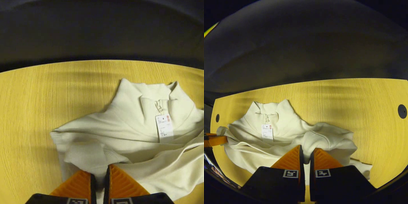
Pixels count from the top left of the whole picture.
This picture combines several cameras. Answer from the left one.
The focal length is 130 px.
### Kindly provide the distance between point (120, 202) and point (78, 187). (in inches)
They're about 1.8 inches apart.

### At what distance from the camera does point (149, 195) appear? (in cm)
Estimated at 6.0 centimeters.

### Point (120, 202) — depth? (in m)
About 0.056 meters from the camera.

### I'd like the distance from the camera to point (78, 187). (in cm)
About 8.4 centimeters.

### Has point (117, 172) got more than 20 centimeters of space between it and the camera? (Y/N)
N

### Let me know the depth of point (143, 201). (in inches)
I'd estimate 2.1 inches.

